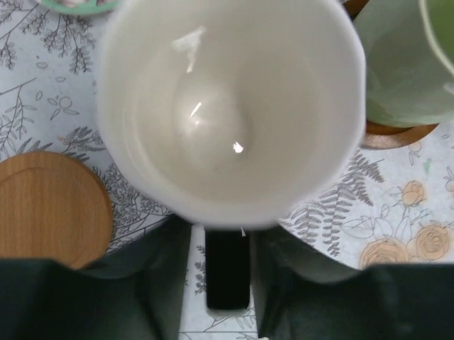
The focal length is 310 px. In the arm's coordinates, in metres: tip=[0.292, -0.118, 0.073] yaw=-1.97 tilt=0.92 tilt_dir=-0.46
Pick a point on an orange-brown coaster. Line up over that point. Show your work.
Orange-brown coaster: at (39, 210)
Spot straight below the gripper: (221, 211)
Gap right in the image ≈ -0.115 m
Gap up in the image ≈ -0.003 m
Image right, in the arm's axes = (cos(yaw), sin(yaw)) = (cos(-1.97), sin(-1.97)) = (-0.389, -0.921)
Image up, in the arm's axes = (-sin(yaw), cos(yaw)) = (0.921, -0.389)
Move = gap right × image right + gap up × image up = -0.115 × (-0.389, -0.921) + (-0.003) × (0.921, -0.389) = (0.042, 0.107) m
Target = tip + move = (0.292, -0.118) + (0.042, 0.107) = (0.334, -0.011) m
Distance to move = √(0.042² + 0.107²) = 0.115 m
Lined up before moving (within 0.02 m)? 0.115 ≥ 0.02, so no
